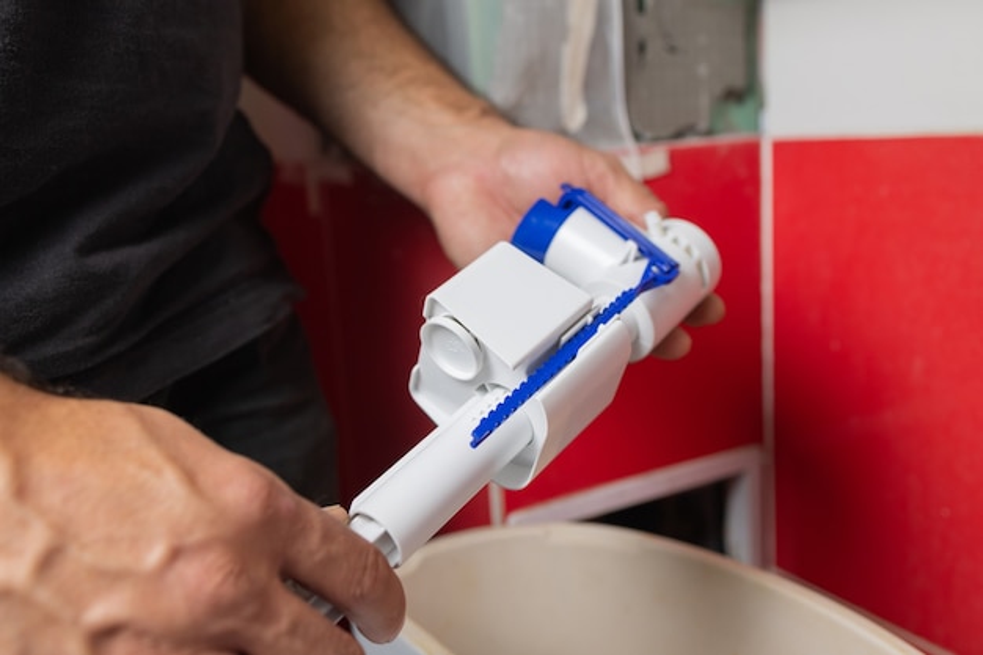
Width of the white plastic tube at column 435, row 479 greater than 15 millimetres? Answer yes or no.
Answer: Yes.
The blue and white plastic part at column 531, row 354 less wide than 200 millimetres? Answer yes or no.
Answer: Yes.
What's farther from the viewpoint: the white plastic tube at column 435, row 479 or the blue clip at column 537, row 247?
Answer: blue clip
